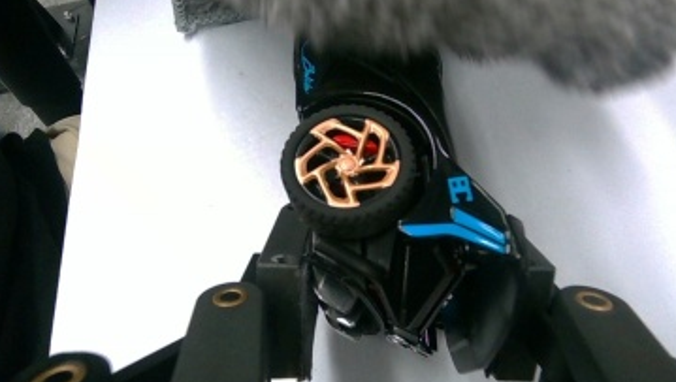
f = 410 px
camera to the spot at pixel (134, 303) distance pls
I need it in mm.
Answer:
130 mm
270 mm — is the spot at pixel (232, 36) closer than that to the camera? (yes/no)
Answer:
yes
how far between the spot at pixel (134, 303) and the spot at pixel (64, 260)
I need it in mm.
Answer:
33 mm
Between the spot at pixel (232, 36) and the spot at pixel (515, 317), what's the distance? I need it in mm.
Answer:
159 mm
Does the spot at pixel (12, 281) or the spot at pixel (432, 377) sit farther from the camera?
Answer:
the spot at pixel (12, 281)
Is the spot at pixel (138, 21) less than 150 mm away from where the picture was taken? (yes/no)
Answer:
no
